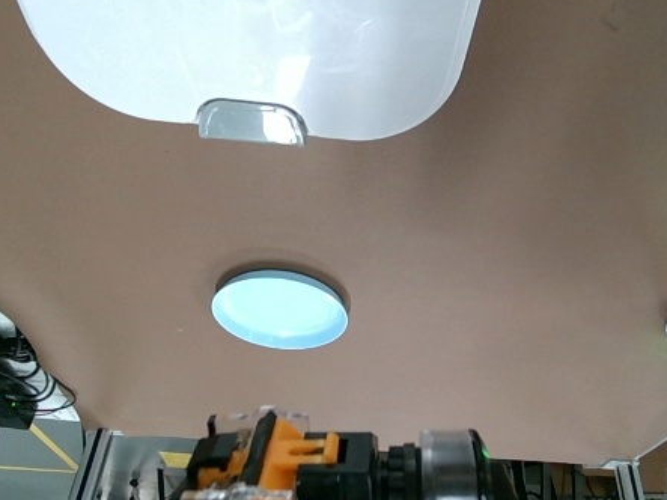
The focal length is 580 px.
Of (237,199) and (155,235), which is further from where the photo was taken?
(155,235)

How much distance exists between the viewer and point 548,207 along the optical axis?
0.610 metres

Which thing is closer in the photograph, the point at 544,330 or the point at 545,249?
the point at 545,249

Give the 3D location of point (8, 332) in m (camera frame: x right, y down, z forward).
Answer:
(-0.498, 0.127, 0.933)

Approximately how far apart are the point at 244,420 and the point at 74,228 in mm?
633

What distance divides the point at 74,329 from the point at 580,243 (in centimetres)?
73.1

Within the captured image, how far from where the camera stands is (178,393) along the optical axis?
1.083 metres

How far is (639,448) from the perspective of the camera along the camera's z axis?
45.86 inches

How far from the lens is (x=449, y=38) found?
30.4 centimetres

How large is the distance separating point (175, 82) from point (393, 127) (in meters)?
0.127

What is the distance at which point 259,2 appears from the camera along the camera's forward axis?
0.300 m

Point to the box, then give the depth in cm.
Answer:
[246,17], 30.7 cm

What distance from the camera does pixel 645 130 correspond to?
20.49 inches

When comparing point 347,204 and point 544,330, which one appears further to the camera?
point 544,330

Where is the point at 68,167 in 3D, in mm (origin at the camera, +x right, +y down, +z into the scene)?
(-272, -84, 628)

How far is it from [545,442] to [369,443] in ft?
3.851

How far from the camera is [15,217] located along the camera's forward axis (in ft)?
2.298

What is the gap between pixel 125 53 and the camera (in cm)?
33.2
